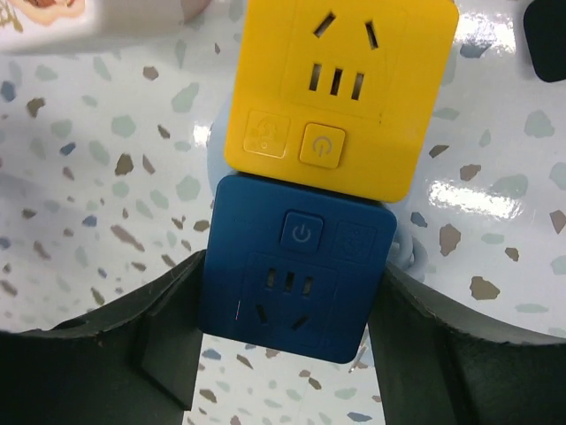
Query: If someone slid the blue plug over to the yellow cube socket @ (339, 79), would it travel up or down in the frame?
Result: up
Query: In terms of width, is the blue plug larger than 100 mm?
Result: nope
